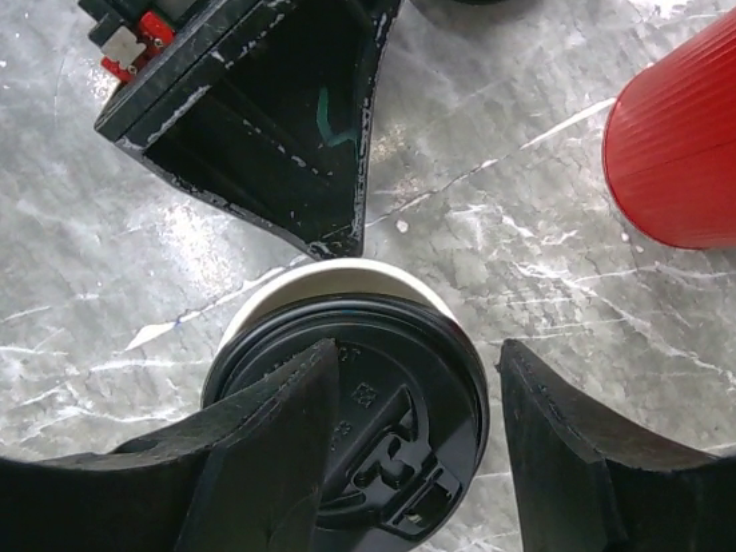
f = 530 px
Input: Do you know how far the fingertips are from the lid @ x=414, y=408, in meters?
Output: about 0.019 m
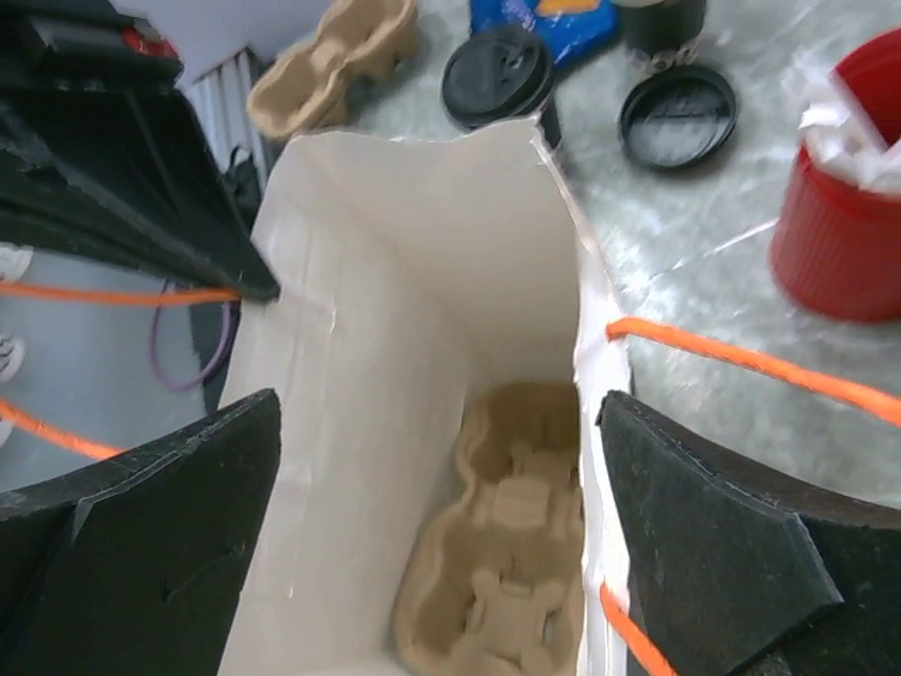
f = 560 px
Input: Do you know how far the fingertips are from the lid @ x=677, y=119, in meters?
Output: about 0.416 m
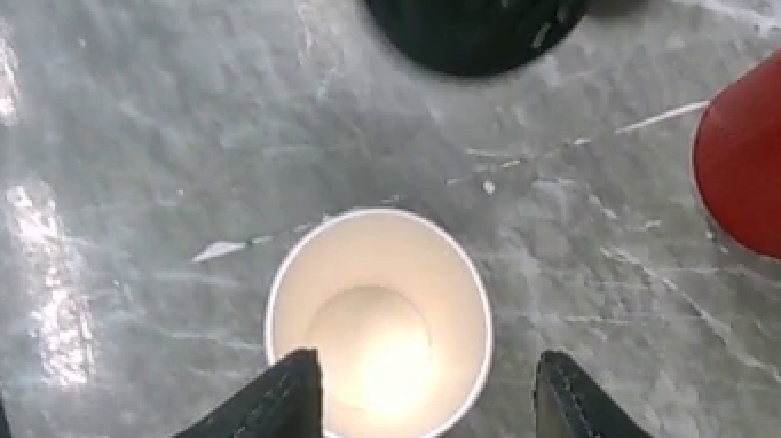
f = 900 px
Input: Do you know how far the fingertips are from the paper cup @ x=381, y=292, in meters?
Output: about 0.300 m
